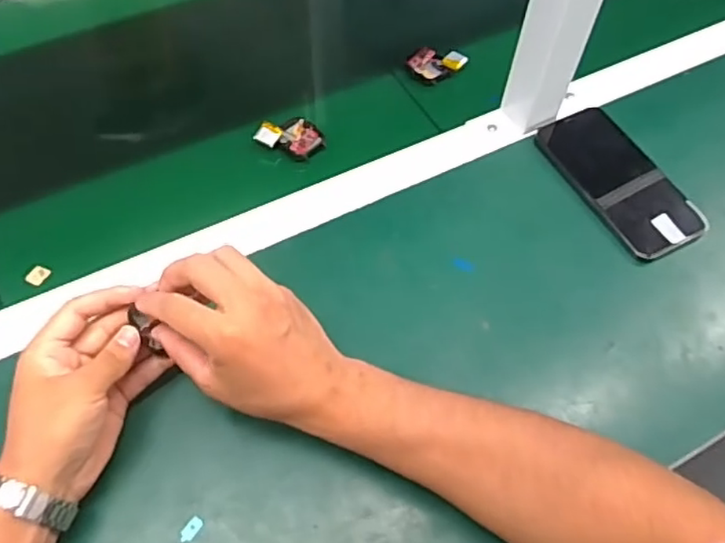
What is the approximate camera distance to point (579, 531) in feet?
1.160

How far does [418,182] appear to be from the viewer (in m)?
0.554

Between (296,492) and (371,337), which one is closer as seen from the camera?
(296,492)

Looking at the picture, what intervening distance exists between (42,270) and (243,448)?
0.736 ft

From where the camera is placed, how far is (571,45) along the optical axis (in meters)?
0.515

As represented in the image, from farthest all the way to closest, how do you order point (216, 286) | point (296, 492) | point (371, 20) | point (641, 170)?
1. point (371, 20)
2. point (641, 170)
3. point (296, 492)
4. point (216, 286)

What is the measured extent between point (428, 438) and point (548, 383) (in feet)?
0.428

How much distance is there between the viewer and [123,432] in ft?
1.423

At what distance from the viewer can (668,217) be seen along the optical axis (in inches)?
20.43

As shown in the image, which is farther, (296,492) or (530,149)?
(530,149)

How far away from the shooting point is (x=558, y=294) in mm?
498

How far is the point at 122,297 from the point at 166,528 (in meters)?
0.152

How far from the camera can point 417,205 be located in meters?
0.541

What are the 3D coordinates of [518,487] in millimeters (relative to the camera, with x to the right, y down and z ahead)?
(91, 126, 368)

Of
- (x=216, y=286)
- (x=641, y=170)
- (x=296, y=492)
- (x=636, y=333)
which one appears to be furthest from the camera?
(x=641, y=170)

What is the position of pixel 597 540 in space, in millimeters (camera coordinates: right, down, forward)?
(131, 150, 350)

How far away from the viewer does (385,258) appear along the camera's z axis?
0.518 meters

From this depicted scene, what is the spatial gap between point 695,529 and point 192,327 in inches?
11.80

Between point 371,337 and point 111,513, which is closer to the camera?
point 111,513

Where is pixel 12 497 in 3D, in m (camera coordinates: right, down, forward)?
(-0.198, 0.128, 0.356)

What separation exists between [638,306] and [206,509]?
0.354 meters

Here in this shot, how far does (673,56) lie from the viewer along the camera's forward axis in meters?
1.014

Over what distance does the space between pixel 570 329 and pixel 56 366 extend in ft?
1.198
